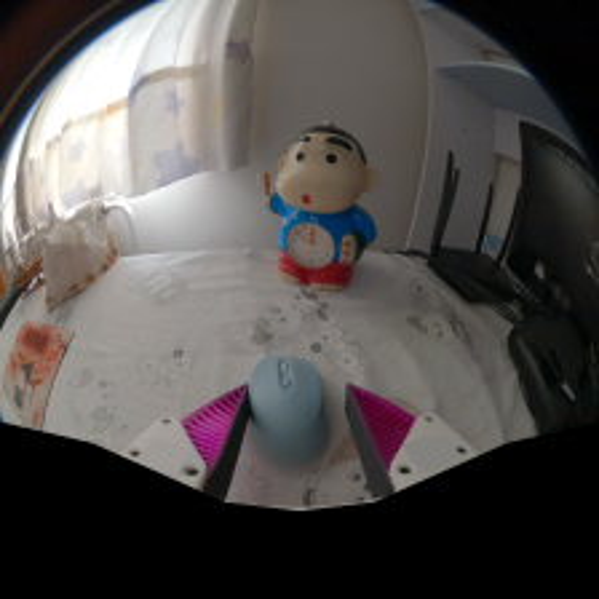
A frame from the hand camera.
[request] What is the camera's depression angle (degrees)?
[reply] 39 deg.
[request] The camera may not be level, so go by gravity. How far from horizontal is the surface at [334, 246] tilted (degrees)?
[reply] 89 deg.
